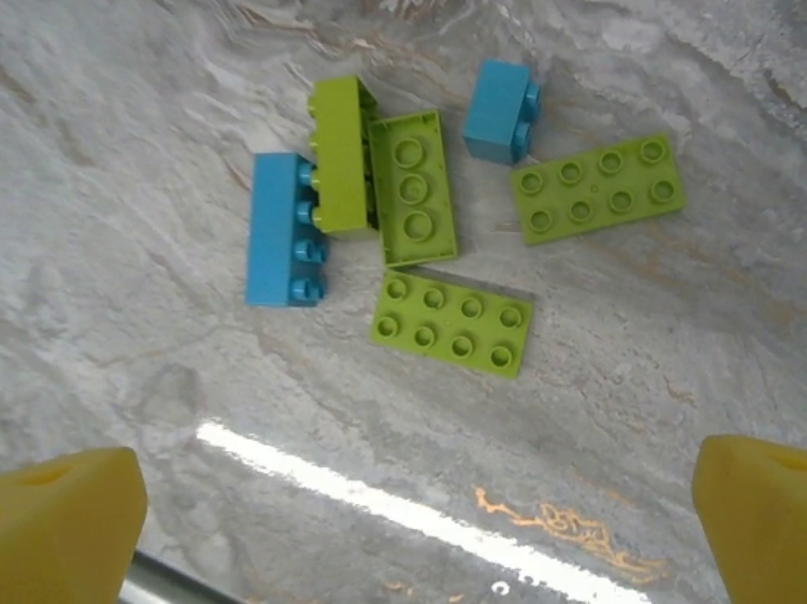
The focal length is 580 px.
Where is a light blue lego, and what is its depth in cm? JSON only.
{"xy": [287, 252], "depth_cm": 23.2}
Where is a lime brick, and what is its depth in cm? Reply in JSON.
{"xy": [621, 184], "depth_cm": 22.8}
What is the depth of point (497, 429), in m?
0.238
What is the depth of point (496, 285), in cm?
24.4
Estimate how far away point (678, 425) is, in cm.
22.3
